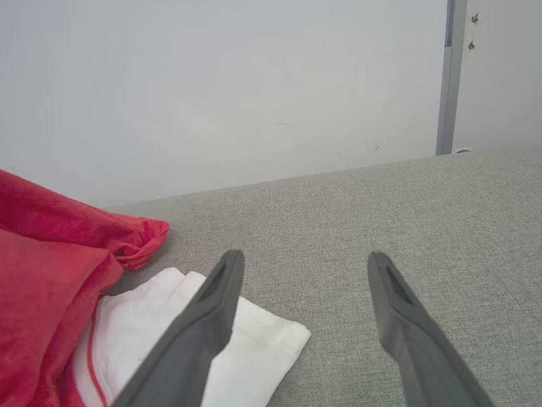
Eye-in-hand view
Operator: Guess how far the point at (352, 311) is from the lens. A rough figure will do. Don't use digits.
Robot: Nineteen centimetres.
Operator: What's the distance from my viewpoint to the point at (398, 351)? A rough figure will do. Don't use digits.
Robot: Eight centimetres.
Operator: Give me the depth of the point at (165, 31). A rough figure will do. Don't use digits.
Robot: Forty-five centimetres.
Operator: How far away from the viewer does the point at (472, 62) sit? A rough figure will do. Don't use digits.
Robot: Fifty centimetres.
